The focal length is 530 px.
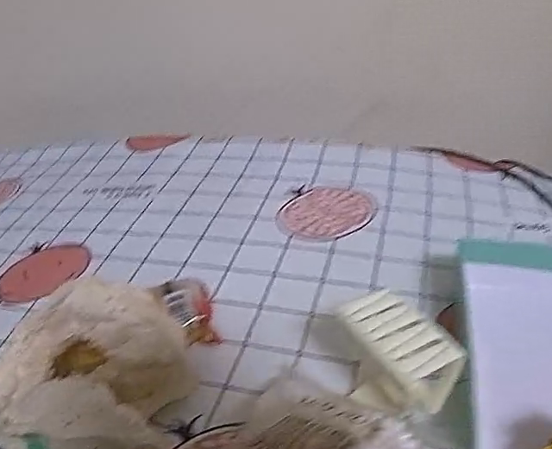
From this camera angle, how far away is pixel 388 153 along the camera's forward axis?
43.4 cm

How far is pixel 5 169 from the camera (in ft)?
1.680

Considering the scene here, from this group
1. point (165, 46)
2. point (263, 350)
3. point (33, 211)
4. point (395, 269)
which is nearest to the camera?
point (263, 350)

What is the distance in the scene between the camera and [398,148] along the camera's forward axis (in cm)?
43.9

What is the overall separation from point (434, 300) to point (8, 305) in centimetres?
26.4

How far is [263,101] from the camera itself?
534 mm

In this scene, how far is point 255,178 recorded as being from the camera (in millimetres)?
416

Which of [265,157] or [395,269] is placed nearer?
[395,269]

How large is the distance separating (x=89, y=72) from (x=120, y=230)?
27.9 cm

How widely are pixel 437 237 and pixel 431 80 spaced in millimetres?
204

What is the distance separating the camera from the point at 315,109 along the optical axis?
52.3 cm

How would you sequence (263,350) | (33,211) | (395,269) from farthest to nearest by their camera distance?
1. (33,211)
2. (395,269)
3. (263,350)

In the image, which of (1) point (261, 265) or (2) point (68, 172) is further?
(2) point (68, 172)

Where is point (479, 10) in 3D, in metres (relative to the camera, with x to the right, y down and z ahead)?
(0.184, -0.198, 0.422)

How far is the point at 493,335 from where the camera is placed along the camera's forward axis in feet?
0.836

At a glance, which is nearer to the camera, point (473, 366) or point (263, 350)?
point (473, 366)

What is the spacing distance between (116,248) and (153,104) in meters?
0.261

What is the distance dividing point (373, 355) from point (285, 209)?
187 millimetres

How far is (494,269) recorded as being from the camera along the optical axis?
28.0 centimetres

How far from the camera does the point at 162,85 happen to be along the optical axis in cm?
55.1

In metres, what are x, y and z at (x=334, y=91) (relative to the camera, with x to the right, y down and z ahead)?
(0.059, -0.132, 0.508)

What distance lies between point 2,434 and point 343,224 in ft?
0.805

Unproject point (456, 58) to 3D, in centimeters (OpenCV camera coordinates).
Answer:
(16.7, -15.9, 45.3)
